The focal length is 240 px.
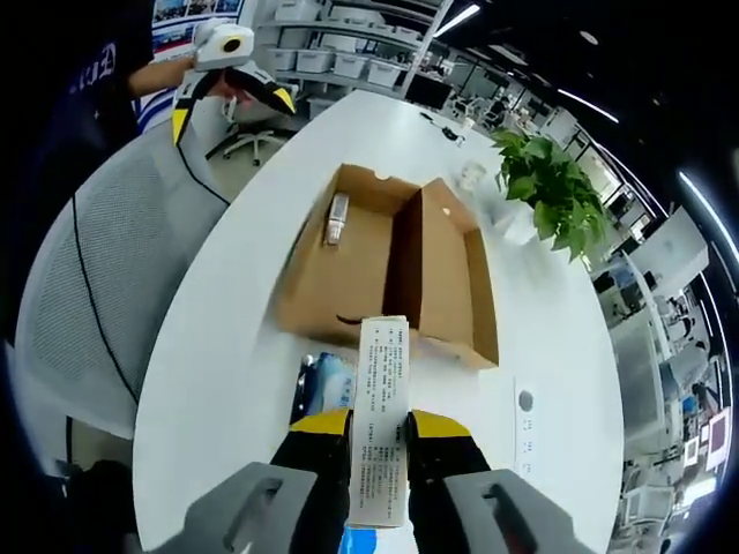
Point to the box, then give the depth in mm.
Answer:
(445, 270), 356 mm

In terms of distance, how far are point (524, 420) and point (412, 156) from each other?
765 mm

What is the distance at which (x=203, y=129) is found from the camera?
3.897 ft

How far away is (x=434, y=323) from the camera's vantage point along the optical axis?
0.28 meters

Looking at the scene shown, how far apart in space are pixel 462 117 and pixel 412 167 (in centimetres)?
494.8

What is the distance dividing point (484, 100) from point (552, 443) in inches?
252.40

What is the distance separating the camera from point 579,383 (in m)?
0.43

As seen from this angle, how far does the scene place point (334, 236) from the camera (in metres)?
0.38

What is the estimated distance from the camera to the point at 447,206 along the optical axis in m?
0.44

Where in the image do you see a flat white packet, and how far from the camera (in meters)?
[381, 416], 0.107 meters

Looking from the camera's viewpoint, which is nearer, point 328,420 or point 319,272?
point 328,420

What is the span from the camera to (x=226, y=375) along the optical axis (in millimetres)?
244

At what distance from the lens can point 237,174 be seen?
4.790 feet

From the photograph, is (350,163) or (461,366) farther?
(350,163)

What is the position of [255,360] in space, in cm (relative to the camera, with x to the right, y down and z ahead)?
(-15.5, 7.8, 26.7)

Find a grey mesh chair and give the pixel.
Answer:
[104,289]

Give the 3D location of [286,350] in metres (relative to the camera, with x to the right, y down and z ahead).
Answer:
(-0.119, 0.067, 0.287)

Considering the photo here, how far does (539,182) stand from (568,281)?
0.41m

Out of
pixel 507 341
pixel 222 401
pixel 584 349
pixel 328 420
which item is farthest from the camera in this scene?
pixel 584 349

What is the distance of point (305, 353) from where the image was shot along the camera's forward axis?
0.29m
